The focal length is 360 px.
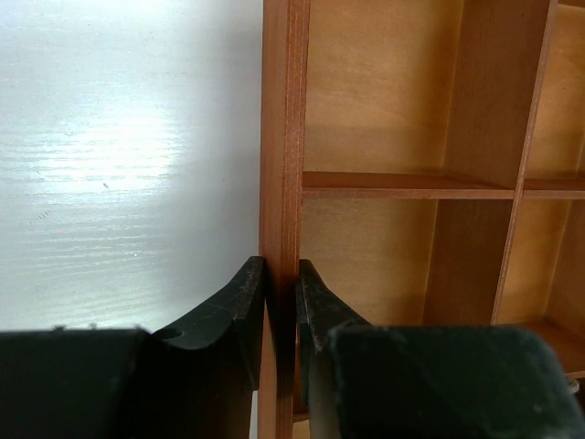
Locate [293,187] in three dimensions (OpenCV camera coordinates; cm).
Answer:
(0.0, -1.1, 10.5)

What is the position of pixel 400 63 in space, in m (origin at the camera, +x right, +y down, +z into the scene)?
(0.044, -0.068, 0.149)

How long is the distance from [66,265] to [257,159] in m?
0.086

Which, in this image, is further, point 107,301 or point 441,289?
point 441,289

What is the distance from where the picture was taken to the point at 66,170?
0.130 metres

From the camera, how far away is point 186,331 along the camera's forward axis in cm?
7.4

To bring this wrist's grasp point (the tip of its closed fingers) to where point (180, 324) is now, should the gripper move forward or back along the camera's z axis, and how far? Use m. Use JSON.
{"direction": "back", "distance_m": 0.069}

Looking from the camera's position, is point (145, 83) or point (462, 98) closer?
point (145, 83)

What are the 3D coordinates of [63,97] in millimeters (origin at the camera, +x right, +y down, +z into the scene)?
(-81, -44, 124)

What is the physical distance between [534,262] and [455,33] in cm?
13.0

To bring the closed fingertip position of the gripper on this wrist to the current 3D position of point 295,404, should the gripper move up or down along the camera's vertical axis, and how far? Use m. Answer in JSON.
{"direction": "down", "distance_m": 0.048}

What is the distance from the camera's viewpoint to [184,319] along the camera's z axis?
0.276 ft

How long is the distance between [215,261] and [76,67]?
87 millimetres

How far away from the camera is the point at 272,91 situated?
114 millimetres

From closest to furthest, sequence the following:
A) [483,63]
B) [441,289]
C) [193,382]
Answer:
[193,382] < [483,63] < [441,289]

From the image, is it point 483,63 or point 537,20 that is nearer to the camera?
point 537,20

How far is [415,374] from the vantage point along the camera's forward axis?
0.031 m

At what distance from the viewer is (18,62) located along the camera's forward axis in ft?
0.386

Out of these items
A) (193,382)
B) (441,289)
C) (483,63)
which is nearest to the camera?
(193,382)

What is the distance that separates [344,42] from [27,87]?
0.378 feet

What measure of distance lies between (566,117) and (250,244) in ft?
0.551

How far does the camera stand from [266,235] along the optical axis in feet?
0.437

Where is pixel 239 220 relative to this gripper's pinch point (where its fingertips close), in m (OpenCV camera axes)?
(-0.018, -0.018, 0.002)

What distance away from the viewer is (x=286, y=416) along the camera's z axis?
12.2 centimetres

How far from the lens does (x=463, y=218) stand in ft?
0.504

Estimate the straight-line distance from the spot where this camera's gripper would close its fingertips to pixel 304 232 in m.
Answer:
0.018

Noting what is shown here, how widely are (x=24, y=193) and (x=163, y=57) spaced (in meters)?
0.071
